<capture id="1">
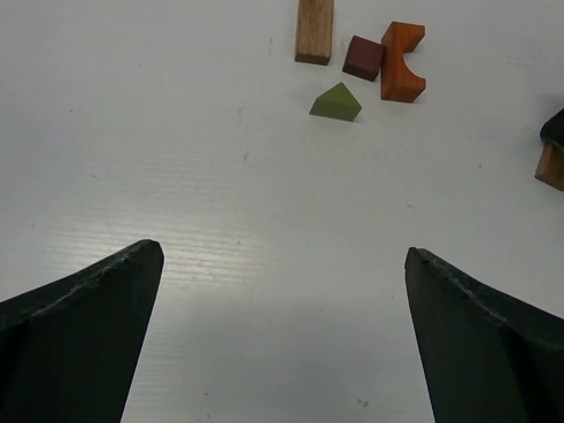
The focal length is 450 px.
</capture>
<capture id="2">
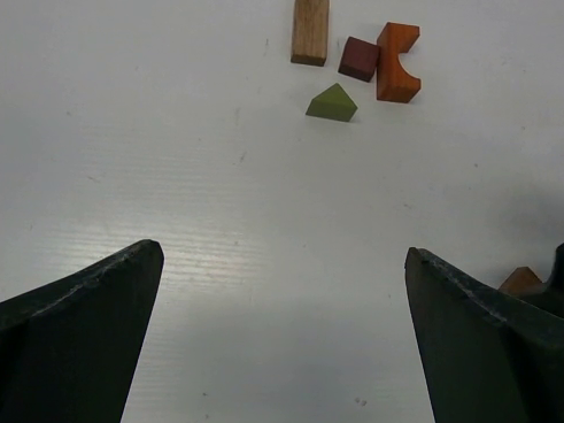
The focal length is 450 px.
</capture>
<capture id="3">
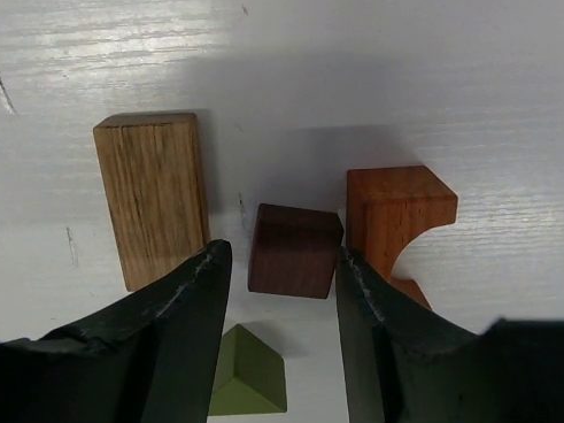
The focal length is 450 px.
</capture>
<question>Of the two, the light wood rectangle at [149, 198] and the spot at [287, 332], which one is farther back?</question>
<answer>the spot at [287, 332]</answer>
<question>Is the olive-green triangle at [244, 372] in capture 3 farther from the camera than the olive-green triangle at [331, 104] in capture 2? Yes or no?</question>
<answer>no</answer>
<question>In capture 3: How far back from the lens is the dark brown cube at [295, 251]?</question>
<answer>15.5 cm</answer>
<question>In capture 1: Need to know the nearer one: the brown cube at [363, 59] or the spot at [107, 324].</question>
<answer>the spot at [107, 324]</answer>
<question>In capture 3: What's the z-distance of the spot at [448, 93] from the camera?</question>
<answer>15.3 cm</answer>
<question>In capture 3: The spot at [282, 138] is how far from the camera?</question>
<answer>15.6 cm</answer>
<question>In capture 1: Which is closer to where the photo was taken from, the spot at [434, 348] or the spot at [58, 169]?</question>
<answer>the spot at [434, 348]</answer>
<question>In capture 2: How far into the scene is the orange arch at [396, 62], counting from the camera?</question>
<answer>37.0 cm</answer>
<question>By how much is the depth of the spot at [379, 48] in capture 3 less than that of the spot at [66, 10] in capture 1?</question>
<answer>22.5 cm</answer>
